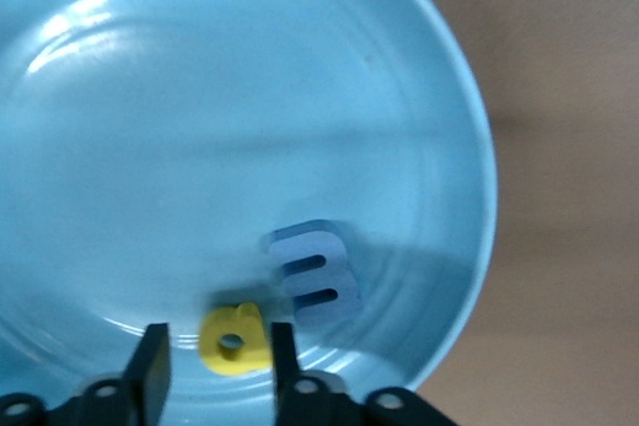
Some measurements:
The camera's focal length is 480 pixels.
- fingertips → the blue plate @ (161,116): 82 millimetres
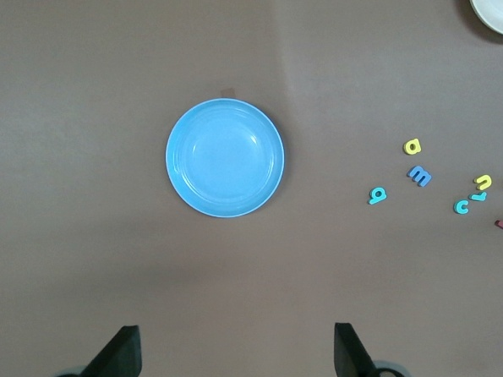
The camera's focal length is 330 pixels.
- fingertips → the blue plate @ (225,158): 431 millimetres
